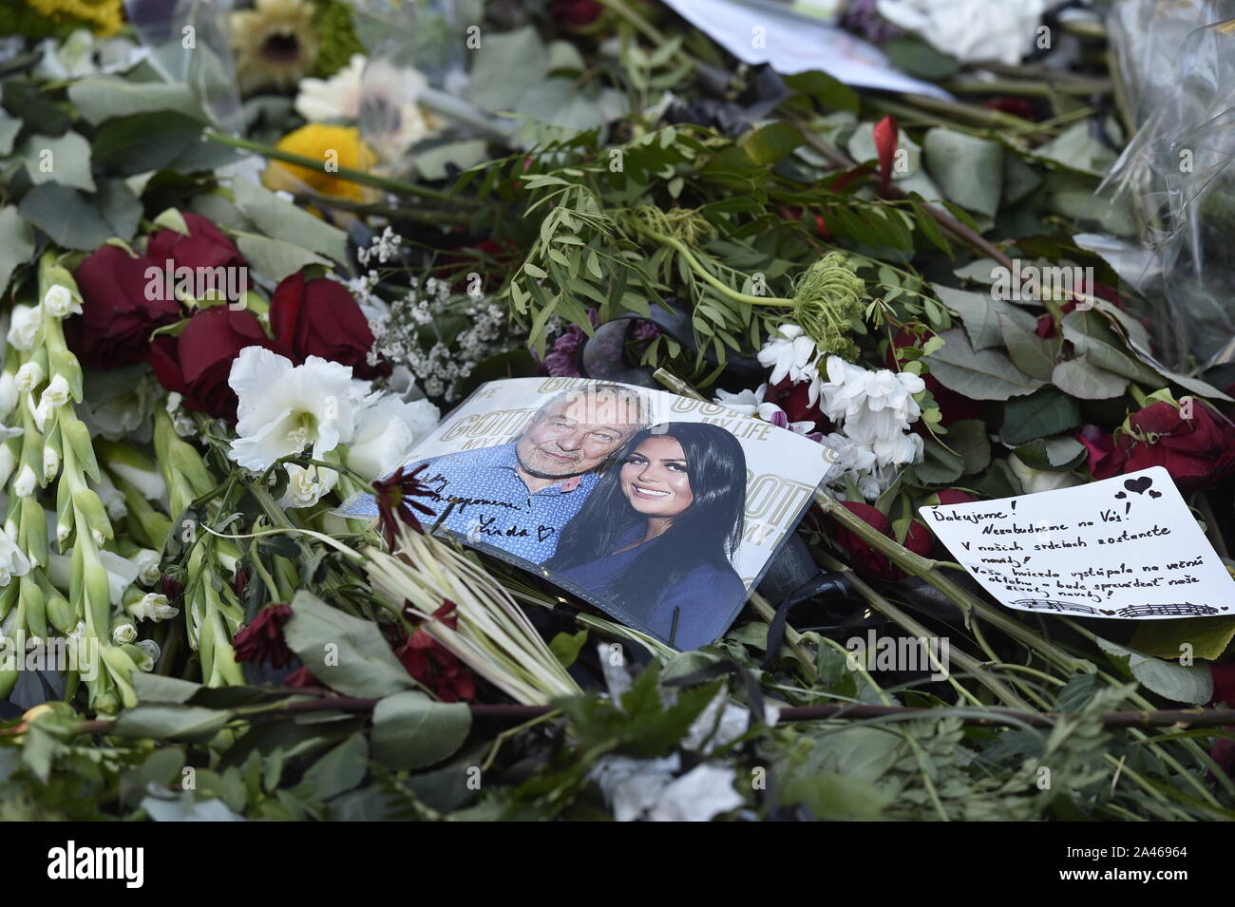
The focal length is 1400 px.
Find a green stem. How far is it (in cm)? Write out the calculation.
Position in the image: (338, 172)
Endpoints: (202, 132), (465, 204)
Size in the image = √((465 - 202)² + (204 - 132)²) = 273 px
Real size ≈ 11.8 cm
Distance = focal length × real size / size in the image = 1400 × 11.8 / 273 = 60.5 cm
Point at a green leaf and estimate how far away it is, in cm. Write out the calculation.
Position in the image: (130, 98)
Endpoints: (69, 95), (197, 103)
Size in the image = √((197 - 69)² + (103 - 95)²) = 128 px
Real size ≈ 5.6 cm
Distance = focal length × real size / size in the image = 1400 × 5.6 / 128 = 61.2 cm
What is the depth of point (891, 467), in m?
0.485
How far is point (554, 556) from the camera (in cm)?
44.3
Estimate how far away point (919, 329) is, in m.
0.498
